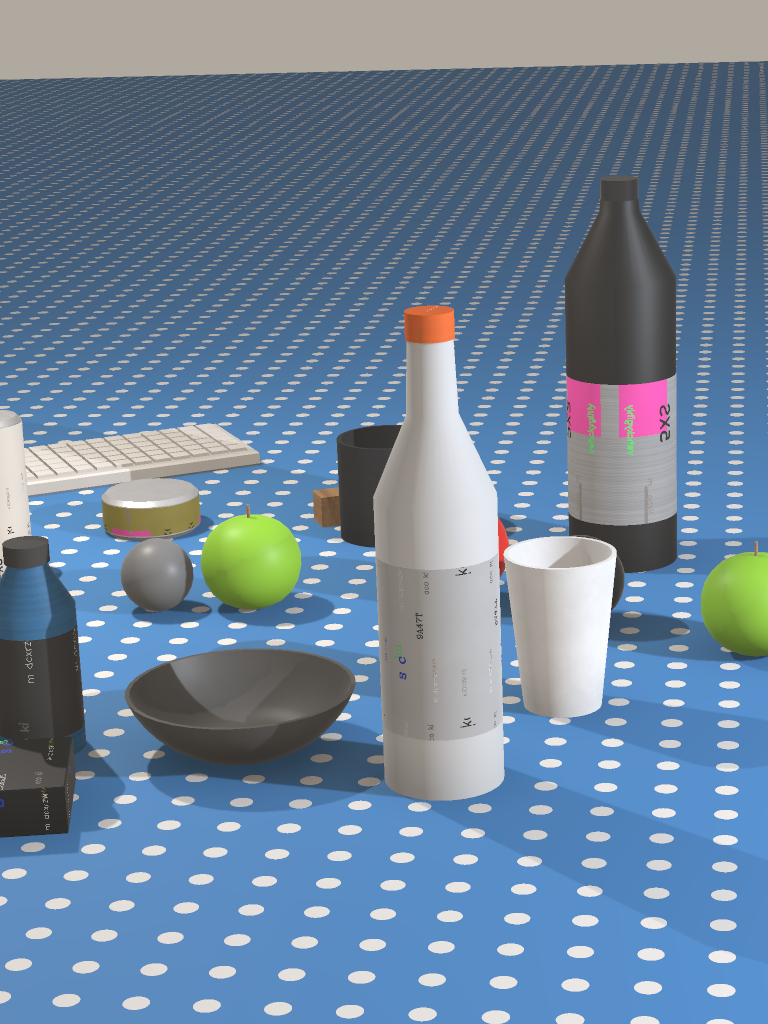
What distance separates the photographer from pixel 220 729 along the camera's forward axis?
4.797 ft

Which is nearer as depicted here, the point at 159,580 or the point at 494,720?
the point at 494,720

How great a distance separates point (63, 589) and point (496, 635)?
0.29m

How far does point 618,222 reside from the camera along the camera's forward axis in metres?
1.82

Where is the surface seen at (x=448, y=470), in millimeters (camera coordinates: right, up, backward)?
(39, 25, -1397)

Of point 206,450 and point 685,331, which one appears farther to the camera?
point 685,331

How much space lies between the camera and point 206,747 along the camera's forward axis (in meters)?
1.48

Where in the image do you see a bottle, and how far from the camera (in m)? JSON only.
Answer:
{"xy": [622, 385], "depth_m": 1.830}

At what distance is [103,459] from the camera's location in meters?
2.22

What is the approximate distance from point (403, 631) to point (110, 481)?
32.31 inches

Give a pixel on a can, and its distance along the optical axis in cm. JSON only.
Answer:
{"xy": [151, 509], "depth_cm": 200.0}

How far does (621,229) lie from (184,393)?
0.84m

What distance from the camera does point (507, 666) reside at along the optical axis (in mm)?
1673

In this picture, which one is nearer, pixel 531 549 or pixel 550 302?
pixel 531 549

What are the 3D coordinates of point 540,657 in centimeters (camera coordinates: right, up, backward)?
(10.5, -9.7, -155.9)

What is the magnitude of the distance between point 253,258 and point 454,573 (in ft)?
6.63

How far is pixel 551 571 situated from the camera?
1532 millimetres

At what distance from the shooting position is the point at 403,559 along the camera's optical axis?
1407mm

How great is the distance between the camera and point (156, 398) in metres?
2.53
